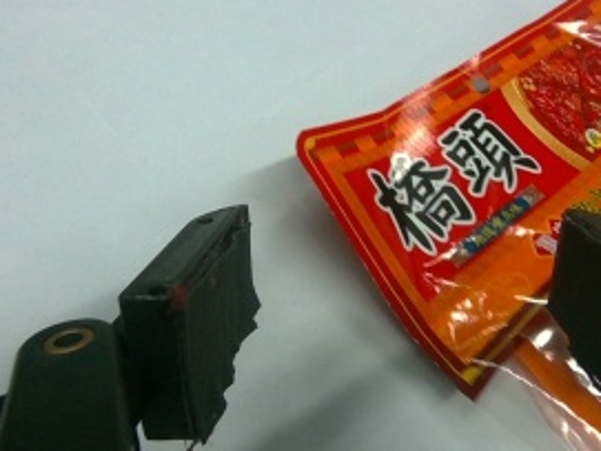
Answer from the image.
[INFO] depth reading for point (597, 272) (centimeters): 8
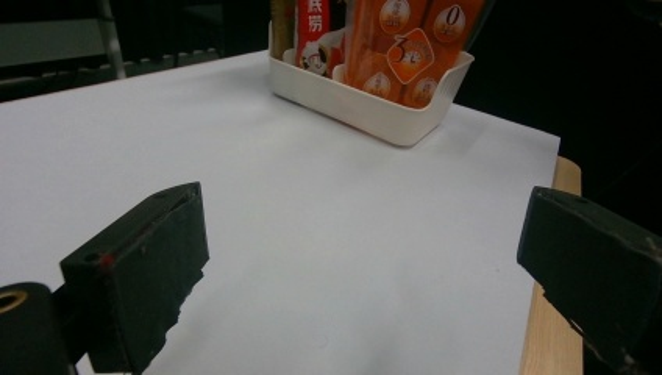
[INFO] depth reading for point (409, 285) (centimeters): 23
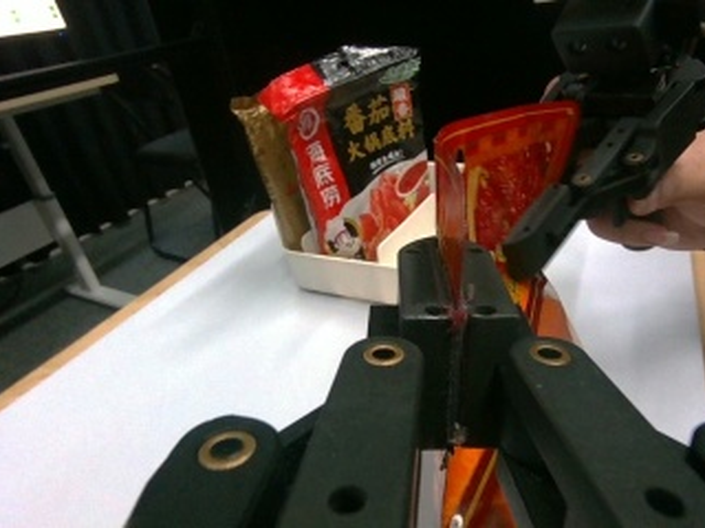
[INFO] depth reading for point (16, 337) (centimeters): 171
